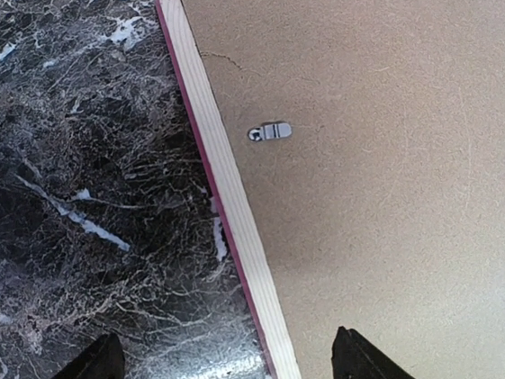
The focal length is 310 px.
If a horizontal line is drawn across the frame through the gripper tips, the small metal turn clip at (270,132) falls above it.
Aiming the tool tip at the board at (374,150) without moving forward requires 0.097 m to the right and 0.034 m up.
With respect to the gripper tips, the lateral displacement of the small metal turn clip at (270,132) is 0.026 m to the right.
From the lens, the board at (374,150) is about 0.185 m away.
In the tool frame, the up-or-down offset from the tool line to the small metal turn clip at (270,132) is 0.044 m up.
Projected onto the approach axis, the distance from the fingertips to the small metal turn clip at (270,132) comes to 0.114 m.
